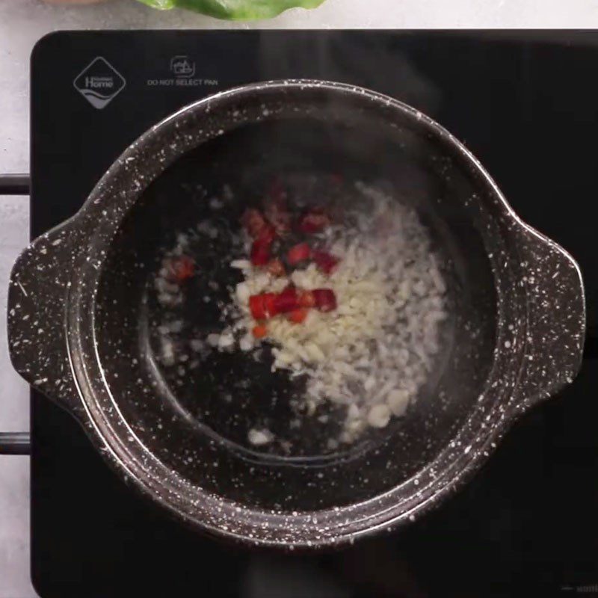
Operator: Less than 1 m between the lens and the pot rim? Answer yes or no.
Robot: Yes.
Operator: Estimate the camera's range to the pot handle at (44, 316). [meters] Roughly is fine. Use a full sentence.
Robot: The distance between the lens and the pot handle at (44, 316) is 0.65 m.
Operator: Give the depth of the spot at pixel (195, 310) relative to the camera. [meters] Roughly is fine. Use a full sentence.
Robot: The spot at pixel (195, 310) is at a depth of 0.73 m.
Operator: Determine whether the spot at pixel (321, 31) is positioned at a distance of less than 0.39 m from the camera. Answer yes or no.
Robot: No.
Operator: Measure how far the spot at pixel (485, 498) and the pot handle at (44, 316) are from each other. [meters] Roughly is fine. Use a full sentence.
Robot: The Euclidean distance from the spot at pixel (485, 498) to the pot handle at (44, 316) measures 0.25 m.
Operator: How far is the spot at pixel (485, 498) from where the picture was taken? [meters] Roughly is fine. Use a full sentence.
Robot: The range from the camera to the spot at pixel (485, 498) is 0.72 m.
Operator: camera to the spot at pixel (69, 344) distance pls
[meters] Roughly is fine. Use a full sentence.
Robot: Measured from the camera, the spot at pixel (69, 344) is 0.65 m away.
